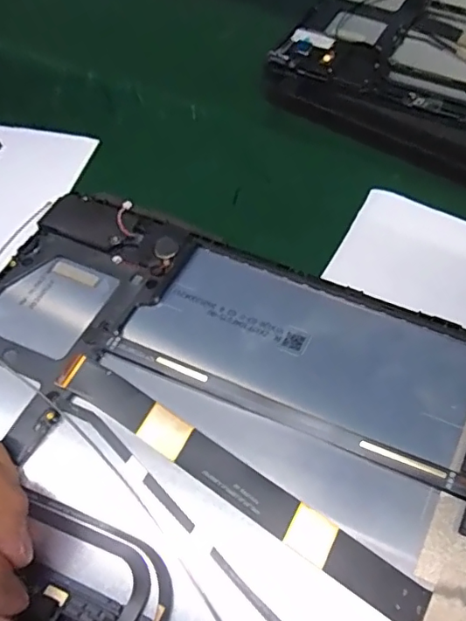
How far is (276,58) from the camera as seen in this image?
315mm

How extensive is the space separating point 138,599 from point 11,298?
0.134 meters

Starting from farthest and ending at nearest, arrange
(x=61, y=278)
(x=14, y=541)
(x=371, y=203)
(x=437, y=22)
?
1. (x=437, y=22)
2. (x=371, y=203)
3. (x=61, y=278)
4. (x=14, y=541)

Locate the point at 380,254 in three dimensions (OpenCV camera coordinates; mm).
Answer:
(72, -25, 242)

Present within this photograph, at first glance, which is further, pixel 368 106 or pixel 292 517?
pixel 368 106

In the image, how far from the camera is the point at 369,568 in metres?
0.141

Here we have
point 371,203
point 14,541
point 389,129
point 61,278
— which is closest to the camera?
point 14,541

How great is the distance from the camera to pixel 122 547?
0.160 m

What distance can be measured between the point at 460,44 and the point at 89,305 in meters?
0.254

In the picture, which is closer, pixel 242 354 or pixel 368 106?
pixel 242 354

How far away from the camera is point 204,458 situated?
0.175 m

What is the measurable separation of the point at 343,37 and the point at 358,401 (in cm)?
23.5

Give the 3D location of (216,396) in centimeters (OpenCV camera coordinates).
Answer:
(-0.5, 3.3, 18.6)

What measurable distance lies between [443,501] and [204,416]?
0.089 meters

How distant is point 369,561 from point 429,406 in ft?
0.194

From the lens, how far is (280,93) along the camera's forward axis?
31.6 cm

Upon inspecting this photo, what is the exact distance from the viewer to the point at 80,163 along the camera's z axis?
31.4 cm

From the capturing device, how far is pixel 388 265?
0.783 ft

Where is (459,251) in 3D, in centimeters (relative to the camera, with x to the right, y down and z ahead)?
(10.8, -2.7, 23.4)

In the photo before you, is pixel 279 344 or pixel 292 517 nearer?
pixel 292 517

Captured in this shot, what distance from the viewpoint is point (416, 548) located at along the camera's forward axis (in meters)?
0.142

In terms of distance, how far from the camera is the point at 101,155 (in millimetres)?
317

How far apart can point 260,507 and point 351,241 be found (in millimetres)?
142
